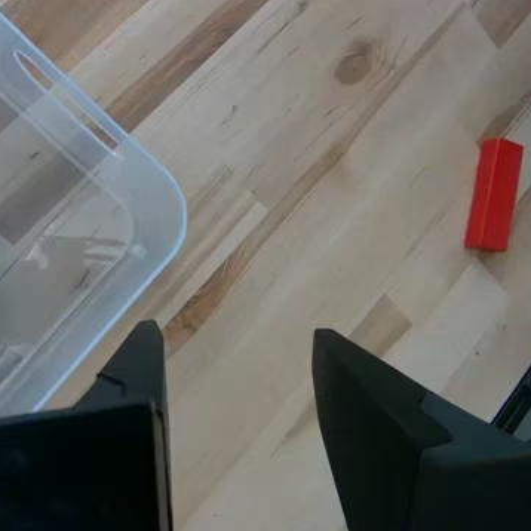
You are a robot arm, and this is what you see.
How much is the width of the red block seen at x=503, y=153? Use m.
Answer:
Roughly 0.027m.
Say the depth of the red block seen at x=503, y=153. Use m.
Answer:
Roughly 0.319m.
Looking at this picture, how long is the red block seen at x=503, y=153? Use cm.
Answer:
Roughly 7.5cm.
